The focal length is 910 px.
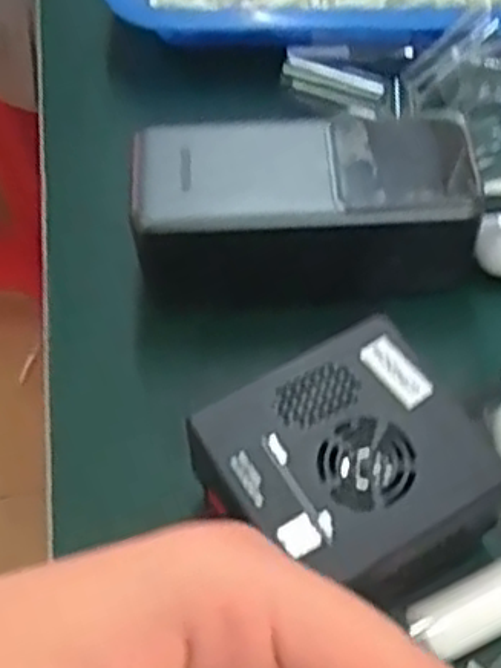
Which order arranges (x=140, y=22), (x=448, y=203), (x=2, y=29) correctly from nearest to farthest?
1. (x=448, y=203)
2. (x=140, y=22)
3. (x=2, y=29)

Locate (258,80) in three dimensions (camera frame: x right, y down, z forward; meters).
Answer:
(0.005, -0.132, 0.482)

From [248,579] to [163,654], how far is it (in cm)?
1.8

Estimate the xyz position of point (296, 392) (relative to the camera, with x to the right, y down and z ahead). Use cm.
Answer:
(1.5, 1.9, 28.9)

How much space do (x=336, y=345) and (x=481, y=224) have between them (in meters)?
0.094

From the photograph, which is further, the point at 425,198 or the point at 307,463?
the point at 425,198

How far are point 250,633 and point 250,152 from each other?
0.768 ft

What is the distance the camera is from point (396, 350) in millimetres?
298

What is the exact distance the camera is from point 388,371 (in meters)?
0.292

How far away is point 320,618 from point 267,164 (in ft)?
0.743

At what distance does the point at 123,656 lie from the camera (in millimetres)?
150

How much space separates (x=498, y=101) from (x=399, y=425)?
18.9 centimetres

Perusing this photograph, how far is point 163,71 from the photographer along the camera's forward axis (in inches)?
18.94

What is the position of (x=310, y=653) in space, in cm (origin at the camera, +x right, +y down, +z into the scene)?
(1.0, 5.2, 14.8)

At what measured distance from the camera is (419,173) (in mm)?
340

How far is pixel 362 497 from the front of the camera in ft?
0.892

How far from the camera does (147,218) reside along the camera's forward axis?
1.108ft

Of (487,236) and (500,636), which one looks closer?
(500,636)

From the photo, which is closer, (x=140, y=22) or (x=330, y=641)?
(x=330, y=641)

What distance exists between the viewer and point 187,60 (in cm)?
46.4

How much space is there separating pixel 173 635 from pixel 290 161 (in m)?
0.228

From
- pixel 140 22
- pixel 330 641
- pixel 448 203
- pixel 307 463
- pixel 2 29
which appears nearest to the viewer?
pixel 330 641

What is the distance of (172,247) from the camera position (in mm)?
346
